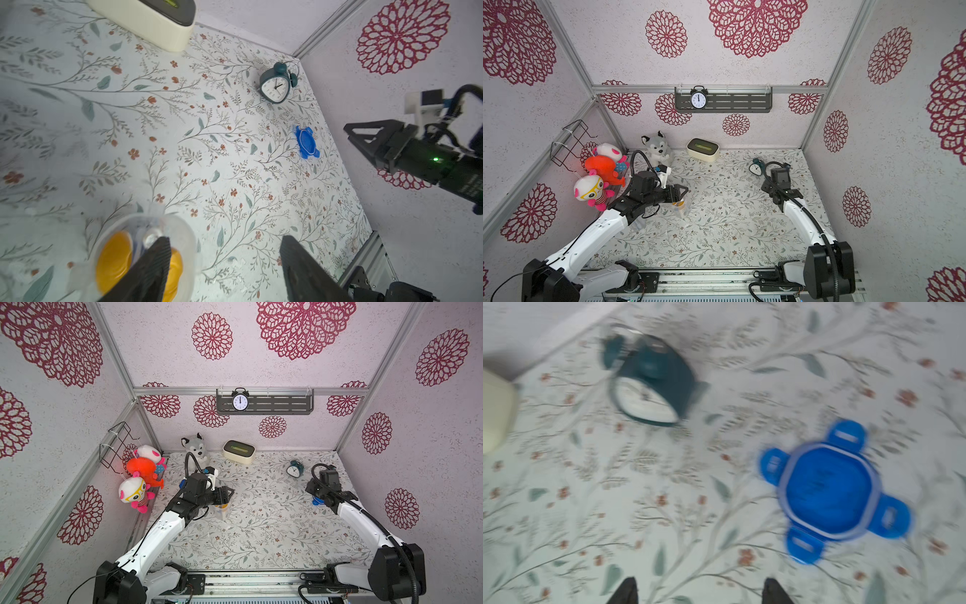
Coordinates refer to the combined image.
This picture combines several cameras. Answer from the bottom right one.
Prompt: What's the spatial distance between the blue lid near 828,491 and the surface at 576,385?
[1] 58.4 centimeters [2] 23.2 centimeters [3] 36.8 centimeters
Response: 3

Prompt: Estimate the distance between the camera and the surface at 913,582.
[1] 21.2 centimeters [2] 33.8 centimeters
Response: 1

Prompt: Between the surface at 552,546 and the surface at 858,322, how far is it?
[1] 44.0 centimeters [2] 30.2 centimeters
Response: 1

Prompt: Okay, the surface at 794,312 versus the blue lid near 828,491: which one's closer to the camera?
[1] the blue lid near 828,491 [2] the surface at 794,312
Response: 1

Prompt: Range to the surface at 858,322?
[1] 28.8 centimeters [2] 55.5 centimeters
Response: 1

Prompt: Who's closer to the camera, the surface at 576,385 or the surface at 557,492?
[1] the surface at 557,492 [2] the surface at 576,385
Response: 1

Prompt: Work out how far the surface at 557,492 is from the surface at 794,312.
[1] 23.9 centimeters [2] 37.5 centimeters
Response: 2

